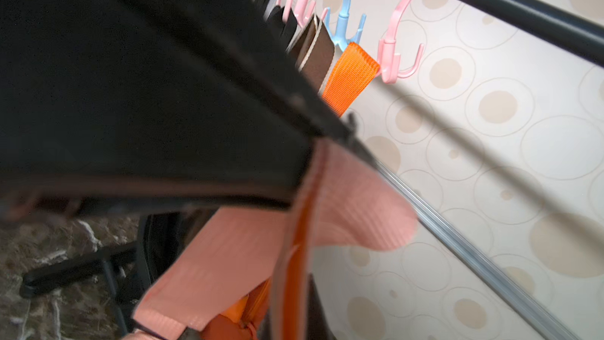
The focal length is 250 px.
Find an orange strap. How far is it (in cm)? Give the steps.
Pixel: (355, 69)
Endpoints: (333, 67), (361, 91)
Span in the image = sqrt((361 - 333)^2 + (91 - 67)^2) = 37 px
Physical span ≈ 3.6 cm
Distance from the camera = focal length * physical span / span in the image = 250 * 3.6 / 37 = 24.3 cm
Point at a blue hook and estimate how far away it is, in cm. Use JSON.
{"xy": [340, 39], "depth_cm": 30.6}
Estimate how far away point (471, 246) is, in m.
0.515
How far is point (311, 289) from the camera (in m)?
0.082
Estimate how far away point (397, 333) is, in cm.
62.6
